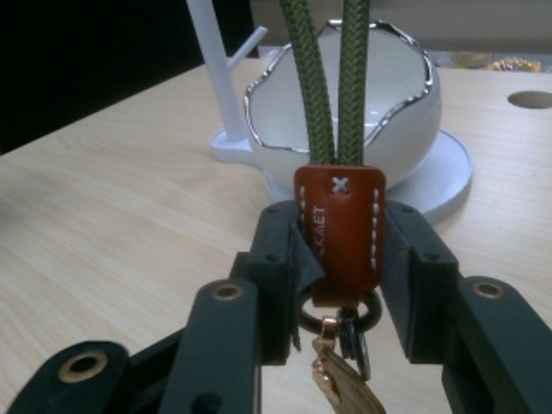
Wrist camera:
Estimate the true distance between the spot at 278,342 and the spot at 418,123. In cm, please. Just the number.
18.1
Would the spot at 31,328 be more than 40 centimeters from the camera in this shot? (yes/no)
no
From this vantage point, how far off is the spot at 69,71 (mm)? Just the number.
723
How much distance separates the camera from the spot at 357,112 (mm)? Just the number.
80
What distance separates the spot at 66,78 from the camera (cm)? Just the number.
72.1
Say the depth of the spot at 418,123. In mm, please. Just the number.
213
